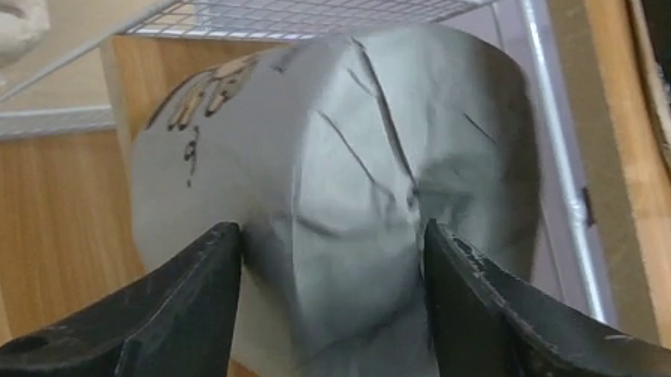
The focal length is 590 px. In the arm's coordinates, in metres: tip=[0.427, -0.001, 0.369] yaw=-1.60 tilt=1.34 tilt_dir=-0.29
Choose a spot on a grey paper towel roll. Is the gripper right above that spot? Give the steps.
Grey paper towel roll: at (328, 144)
Going straight down, the gripper lands at: (329, 223)
Error right in the picture ~ -0.021 m
Error up in the picture ~ 0.010 m
Picture right, in the arm's axes = (cos(yaw), sin(yaw)) = (cos(-1.60), sin(-1.60)) = (-0.029, -1.000)
Picture up, in the arm's axes = (-sin(yaw), cos(yaw)) = (1.000, -0.029)
Move = error right * picture right + error up * picture up = -0.021 * (-0.029, -1.000) + 0.010 * (1.000, -0.029) = (0.011, 0.021) m
Target = tip + move = (0.427, -0.001) + (0.011, 0.021) = (0.438, 0.020) m
Distance to move = sqrt(0.011**2 + 0.021**2) = 0.024 m
Lined up (within 0.02 m)? 0.024 >= 0.02, so no
